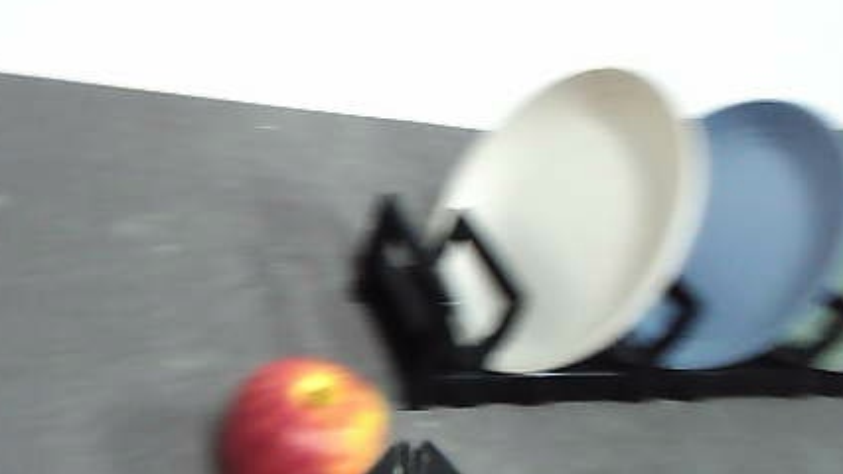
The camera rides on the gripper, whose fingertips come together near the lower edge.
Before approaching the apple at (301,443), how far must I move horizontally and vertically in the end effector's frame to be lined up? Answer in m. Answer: Left: 0.048 m, down: 0.129 m.
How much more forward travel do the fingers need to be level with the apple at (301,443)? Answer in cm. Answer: 23.0 cm.
